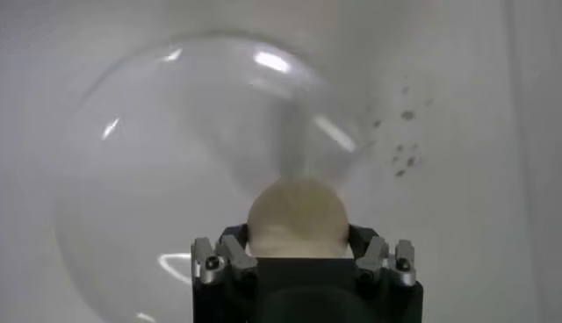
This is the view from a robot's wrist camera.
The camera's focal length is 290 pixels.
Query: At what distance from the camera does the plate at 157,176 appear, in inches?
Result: Approx. 12.0 in.
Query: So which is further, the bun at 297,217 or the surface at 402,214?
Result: The surface at 402,214.
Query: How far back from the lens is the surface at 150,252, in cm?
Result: Approx. 29.9 cm.
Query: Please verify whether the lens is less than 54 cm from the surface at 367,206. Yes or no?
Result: Yes.
